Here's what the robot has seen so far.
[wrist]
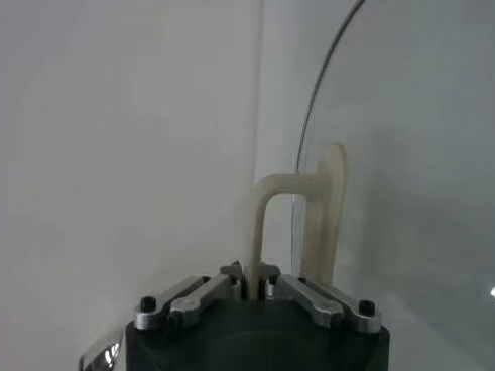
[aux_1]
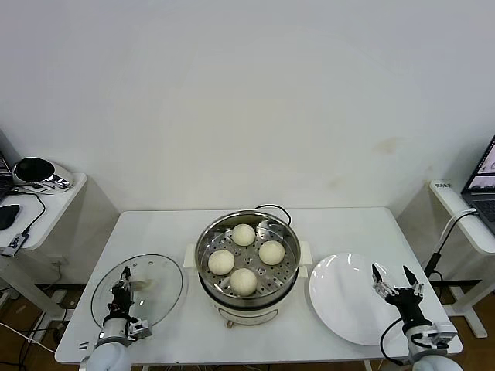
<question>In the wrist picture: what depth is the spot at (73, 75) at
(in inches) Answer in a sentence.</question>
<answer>The range from the camera to the spot at (73, 75) is 18.3 inches.</answer>
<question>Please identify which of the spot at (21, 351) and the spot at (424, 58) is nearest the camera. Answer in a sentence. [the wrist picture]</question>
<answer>Of the spot at (21, 351) and the spot at (424, 58), the one in front from the camera's view is the spot at (424, 58).</answer>
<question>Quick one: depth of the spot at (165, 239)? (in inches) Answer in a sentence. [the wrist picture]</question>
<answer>From the look of it, the spot at (165, 239) is 22.4 inches from the camera.</answer>
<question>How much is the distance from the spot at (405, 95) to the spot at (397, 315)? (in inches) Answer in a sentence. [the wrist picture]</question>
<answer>The segment joining the spot at (405, 95) and the spot at (397, 315) has a length of 4.9 inches.</answer>
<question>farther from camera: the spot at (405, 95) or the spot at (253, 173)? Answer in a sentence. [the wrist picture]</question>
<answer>Seen from the camera, of the spot at (405, 95) and the spot at (253, 173) the further one is the spot at (253, 173).</answer>
